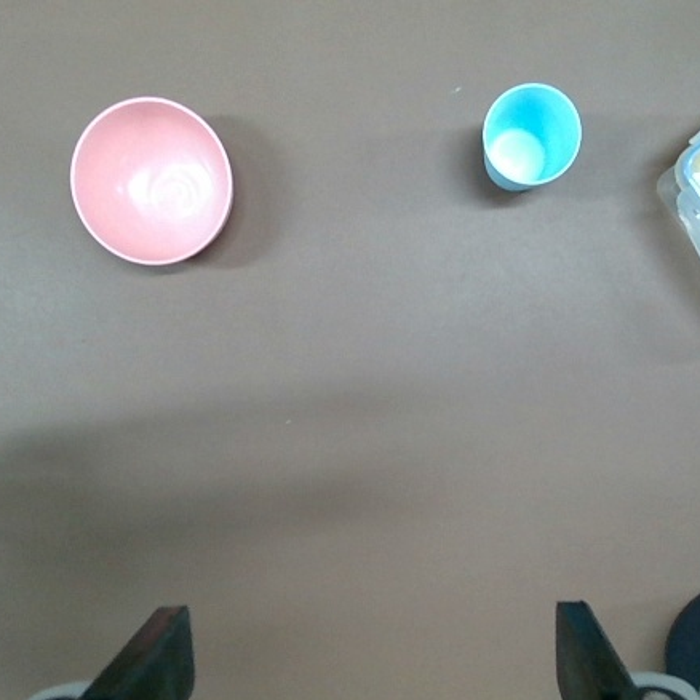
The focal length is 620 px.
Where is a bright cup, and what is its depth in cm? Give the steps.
Pixel: (532, 123)
Opposite edges: (483, 137), (580, 137)
Span in the image = 580 - 483 = 97 px
True span ≈ 8.1 cm
Distance = focal length × true span / span in the image = 620 × 8.1 / 97 = 51.8 cm
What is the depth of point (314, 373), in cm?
57.9
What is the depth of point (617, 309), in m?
0.57
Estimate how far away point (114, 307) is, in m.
0.57
